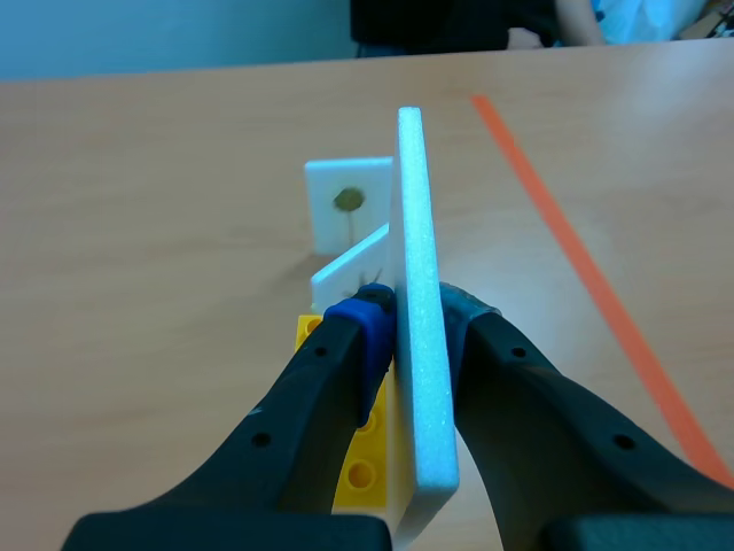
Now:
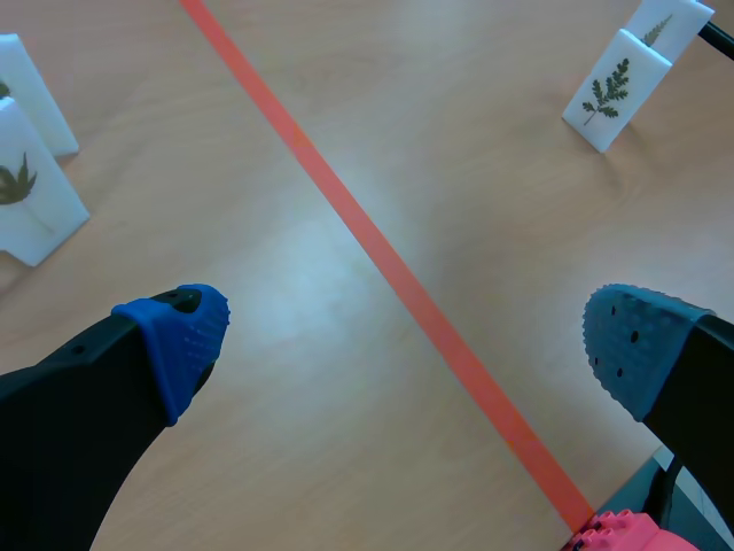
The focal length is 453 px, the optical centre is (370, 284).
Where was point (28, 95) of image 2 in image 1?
[375, 205]
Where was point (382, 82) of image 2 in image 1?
[690, 230]
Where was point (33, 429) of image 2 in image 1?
on the gripper
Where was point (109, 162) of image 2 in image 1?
hidden
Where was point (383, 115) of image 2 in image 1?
[692, 270]
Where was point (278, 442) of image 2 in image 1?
out of view
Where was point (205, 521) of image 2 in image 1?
out of view
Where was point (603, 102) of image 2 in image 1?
out of view
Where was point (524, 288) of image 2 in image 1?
out of view
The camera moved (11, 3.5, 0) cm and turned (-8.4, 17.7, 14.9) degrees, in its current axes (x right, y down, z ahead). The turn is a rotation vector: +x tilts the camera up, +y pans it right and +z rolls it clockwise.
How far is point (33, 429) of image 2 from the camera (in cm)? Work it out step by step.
Match in image 1: it moves with the camera, so can't triangulate
Depth ≈ 6.1 cm
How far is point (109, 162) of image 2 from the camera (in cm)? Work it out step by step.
Match in image 1: hidden, so can't triangulate
Depth ≈ 33.2 cm
